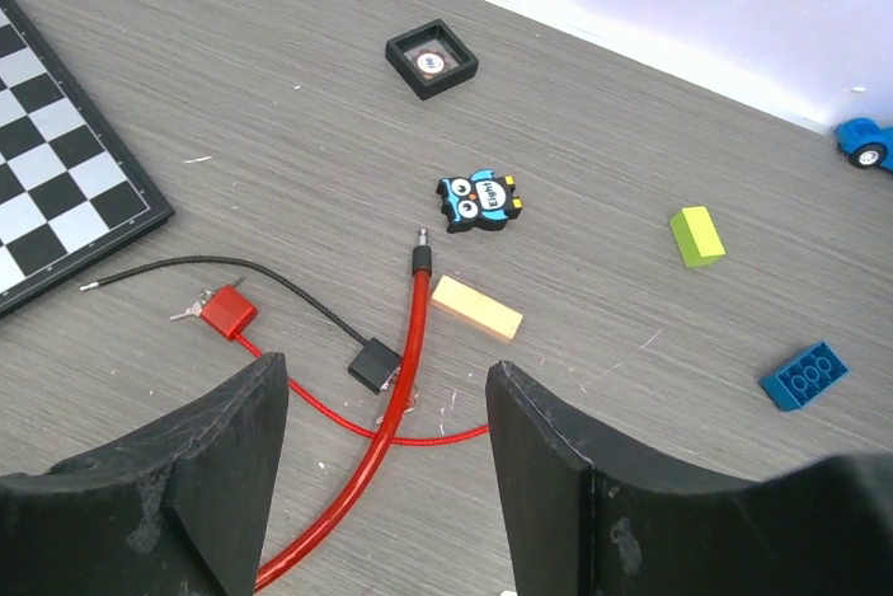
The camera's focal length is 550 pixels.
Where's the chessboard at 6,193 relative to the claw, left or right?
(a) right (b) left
(b) left
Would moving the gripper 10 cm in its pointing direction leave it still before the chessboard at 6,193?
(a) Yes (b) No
(a) Yes
